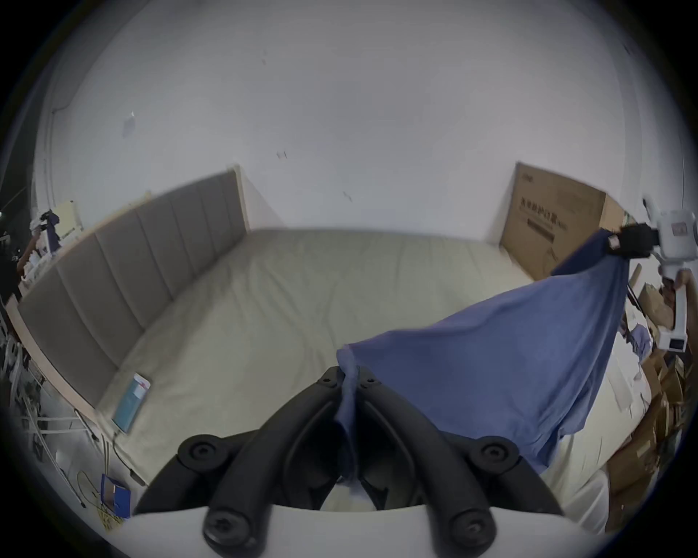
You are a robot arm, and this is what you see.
Depth reading at the spot at (490, 168)? A rough figure will do. Don't use digits. -> eighty-two centimetres
Work out how far the spot at (481, 128) is from the spot at (424, 317). A rough figure will do. Don't use digits. -> ninety-nine centimetres
Depth to the spot at (481, 128), please. A rough figure will do. Don't use digits. -> seventy-one centimetres
Distance of the spot at (232, 200) relative to the spot at (347, 303)? A rough figure will do. Don't use digits. -> eighty-one centimetres
How much further away from here is the spot at (232, 200) than the spot at (347, 303)? A rough figure will do. Don't use digits. -> thirty centimetres
Guess how far the spot at (424, 317) is from the lens. A rough figure will do. Don't use digits. -> fifty-four centimetres
Camera distance of the spot at (318, 214)? A rough figure will do. Don't use digits. -> one hundred six centimetres
How much is the distance from the spot at (517, 281) to the spot at (490, 168)? A rough figure will do. Don't use digits. -> sixty-one centimetres
